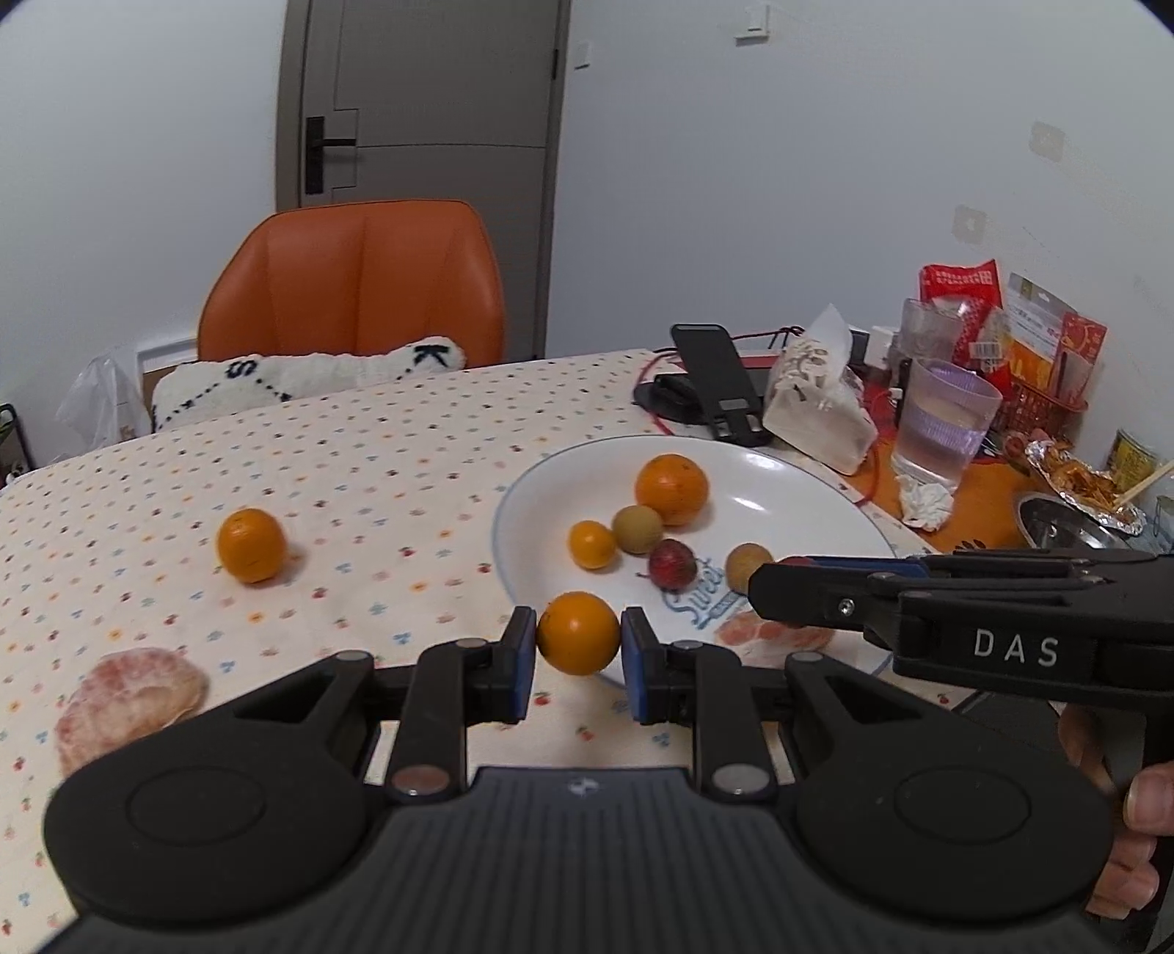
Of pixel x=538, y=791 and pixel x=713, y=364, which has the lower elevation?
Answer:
pixel x=713, y=364
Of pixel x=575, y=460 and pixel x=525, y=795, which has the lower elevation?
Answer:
pixel x=575, y=460
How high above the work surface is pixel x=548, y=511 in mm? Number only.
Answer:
26
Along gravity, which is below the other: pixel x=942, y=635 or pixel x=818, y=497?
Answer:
pixel x=818, y=497
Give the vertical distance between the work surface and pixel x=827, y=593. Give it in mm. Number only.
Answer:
101
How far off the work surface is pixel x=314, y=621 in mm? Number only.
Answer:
0
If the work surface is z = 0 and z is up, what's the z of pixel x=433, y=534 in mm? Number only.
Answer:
0
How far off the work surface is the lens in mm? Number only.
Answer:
190
